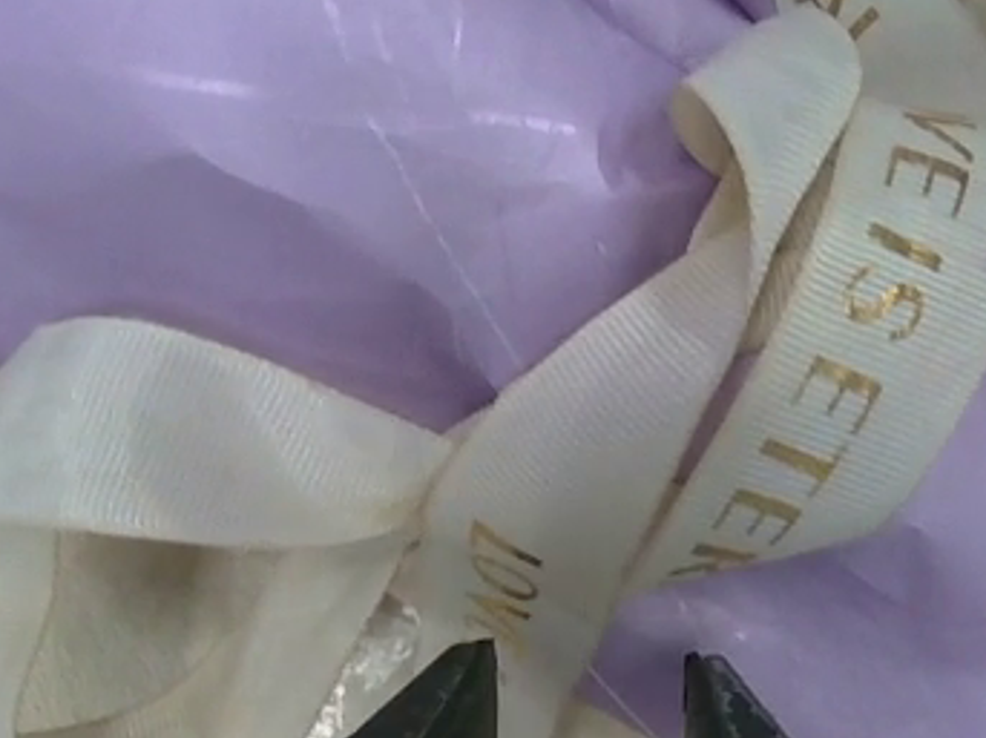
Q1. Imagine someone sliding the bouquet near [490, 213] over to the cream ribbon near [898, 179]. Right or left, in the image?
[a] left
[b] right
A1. [b] right

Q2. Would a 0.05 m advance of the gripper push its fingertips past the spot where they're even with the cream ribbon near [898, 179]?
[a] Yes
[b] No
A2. [a] Yes

